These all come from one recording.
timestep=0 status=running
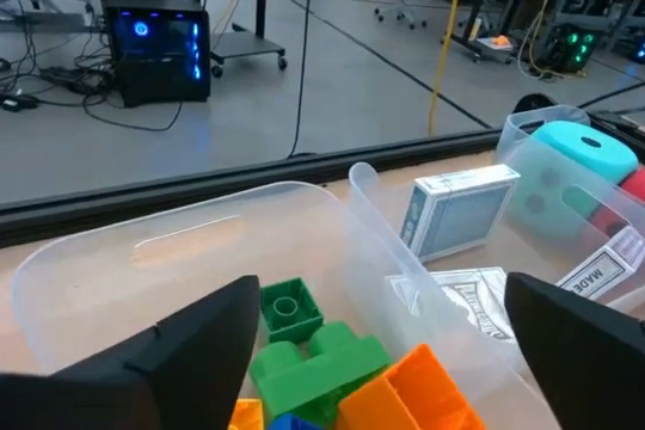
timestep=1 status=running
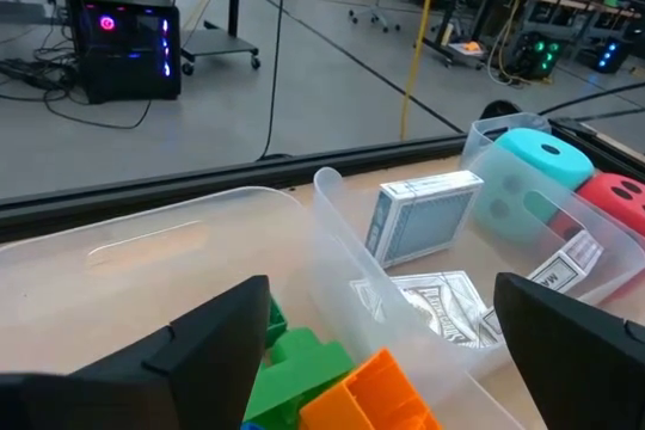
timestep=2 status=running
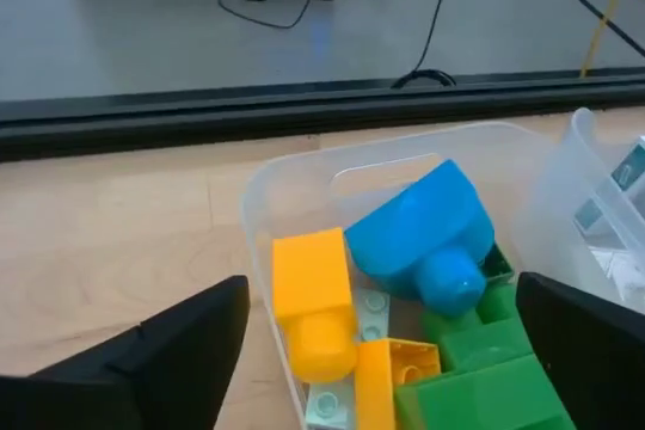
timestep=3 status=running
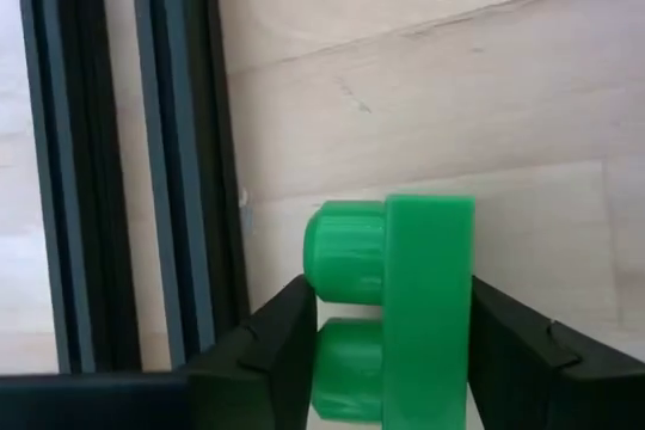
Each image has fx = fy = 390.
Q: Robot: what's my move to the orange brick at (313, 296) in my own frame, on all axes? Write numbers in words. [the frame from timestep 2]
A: Twenty-two millimetres left; twenty-five millimetres down; thirty-five millimetres forward.
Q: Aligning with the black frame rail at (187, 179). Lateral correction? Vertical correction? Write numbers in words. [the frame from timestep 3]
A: Fifty-nine millimetres left; twenty-six millimetres up.
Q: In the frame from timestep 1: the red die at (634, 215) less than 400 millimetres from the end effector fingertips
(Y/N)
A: Y.
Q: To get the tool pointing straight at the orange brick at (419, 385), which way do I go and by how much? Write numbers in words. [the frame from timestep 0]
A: Twenty millimetres right; sixty millimetres down.
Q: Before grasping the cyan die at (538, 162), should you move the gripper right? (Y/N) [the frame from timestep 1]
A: Y.
